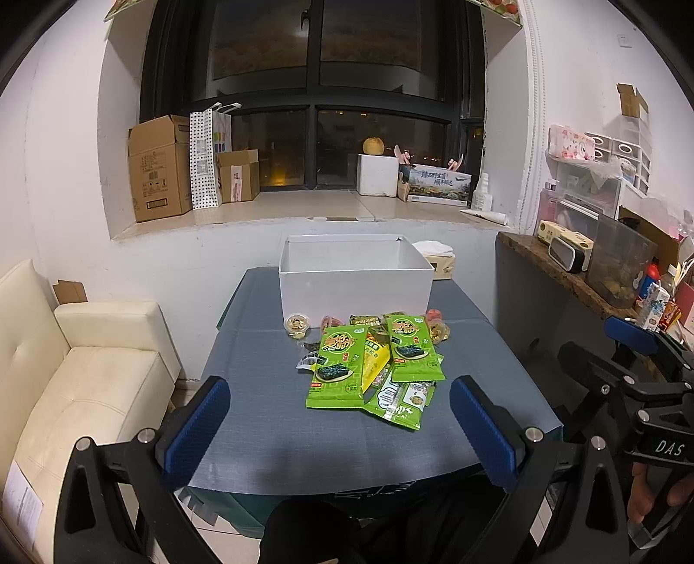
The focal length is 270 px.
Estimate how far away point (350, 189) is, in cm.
122.2
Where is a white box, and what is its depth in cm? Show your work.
Location: (341, 277)
Opposite edges: (280, 281), (432, 278)
Size in the image = sqrt((432 - 280)^2 + (281 - 278)^2) = 152 px
Real size: about 28.1 cm
Distance from the camera = focal length * real size / size in the image = 270 * 28.1 / 152 = 49.9 cm
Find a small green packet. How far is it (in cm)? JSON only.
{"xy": [336, 384], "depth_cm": 35.1}
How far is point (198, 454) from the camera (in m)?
0.075
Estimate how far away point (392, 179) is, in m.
1.048
